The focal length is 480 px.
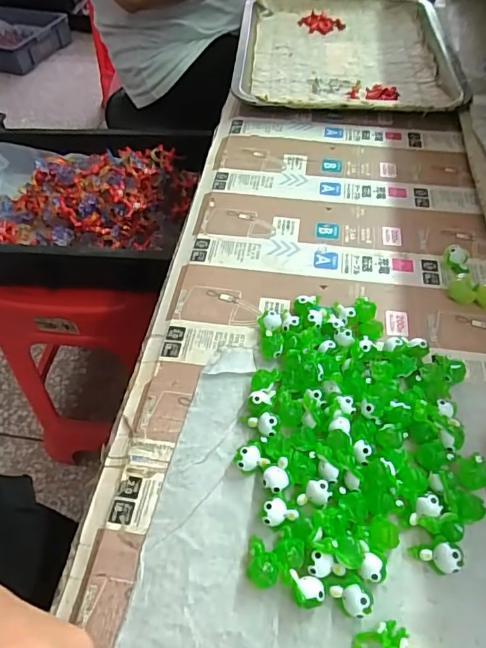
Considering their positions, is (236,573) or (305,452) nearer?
(236,573)

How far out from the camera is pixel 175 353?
0.348 m

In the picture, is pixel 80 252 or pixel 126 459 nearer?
pixel 126 459

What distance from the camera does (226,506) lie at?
0.282 metres

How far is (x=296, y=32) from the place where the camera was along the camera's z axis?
0.664 meters

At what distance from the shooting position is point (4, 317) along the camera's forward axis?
76.3 cm

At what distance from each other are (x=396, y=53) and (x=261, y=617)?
2.137 ft

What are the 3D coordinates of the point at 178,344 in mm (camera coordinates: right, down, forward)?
(-47, 15, 351)

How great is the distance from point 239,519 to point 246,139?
15.06 inches

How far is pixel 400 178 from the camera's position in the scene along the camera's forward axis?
460mm

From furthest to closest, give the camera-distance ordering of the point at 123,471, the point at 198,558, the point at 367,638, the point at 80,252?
the point at 80,252
the point at 123,471
the point at 198,558
the point at 367,638

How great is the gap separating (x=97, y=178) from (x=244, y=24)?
0.315 m

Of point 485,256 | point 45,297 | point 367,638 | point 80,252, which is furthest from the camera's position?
point 45,297

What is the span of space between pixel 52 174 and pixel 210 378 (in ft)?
2.038

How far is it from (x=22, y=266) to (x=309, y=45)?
19.83 inches

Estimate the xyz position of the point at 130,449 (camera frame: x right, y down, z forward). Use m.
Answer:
(-0.070, 0.078, 0.305)

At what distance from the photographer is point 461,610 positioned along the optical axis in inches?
9.76

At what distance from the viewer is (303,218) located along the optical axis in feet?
1.413

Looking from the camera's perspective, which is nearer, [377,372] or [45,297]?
[377,372]

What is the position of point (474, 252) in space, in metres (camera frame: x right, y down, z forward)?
(0.194, -0.060, 0.403)

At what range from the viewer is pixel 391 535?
257 millimetres

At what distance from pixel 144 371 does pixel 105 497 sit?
8.8cm

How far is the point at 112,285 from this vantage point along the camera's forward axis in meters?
0.733
